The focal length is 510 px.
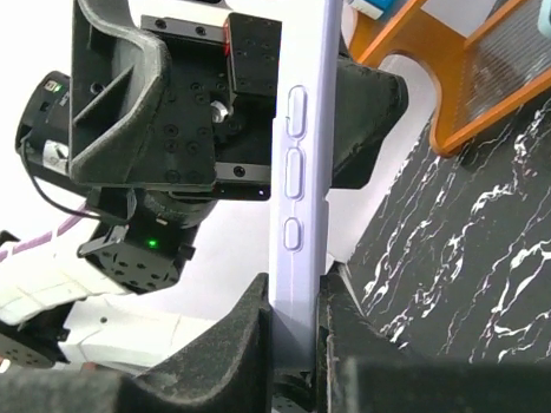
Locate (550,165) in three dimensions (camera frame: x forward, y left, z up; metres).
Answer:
(0.440, -0.248, 0.037)

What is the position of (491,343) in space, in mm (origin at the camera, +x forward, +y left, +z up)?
(413, -183, -116)

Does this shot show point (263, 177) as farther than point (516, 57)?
No

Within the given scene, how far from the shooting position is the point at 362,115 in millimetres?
206

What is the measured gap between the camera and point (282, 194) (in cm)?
11.8

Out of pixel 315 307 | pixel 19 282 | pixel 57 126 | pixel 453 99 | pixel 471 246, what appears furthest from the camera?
pixel 453 99

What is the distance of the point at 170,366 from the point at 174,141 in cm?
16.3

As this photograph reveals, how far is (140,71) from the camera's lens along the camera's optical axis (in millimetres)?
180

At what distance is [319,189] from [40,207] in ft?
2.457

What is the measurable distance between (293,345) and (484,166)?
0.491m

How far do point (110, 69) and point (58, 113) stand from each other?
88 millimetres

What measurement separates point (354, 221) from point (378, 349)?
2.393ft

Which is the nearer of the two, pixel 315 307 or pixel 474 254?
pixel 315 307

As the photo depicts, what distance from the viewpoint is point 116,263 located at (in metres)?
0.376

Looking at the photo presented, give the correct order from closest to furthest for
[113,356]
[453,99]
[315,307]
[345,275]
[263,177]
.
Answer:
[315,307] → [263,177] → [113,356] → [453,99] → [345,275]

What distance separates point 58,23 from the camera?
0.705 meters

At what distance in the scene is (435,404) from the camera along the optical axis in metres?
0.031

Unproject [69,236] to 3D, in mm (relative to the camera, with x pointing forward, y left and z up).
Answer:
(421, 162, -24)

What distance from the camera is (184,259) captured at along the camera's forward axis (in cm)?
37.2

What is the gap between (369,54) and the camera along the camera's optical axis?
559 millimetres

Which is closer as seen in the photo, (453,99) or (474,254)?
(474,254)

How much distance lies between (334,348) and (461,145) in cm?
56.2

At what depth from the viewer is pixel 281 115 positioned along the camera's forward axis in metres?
0.118
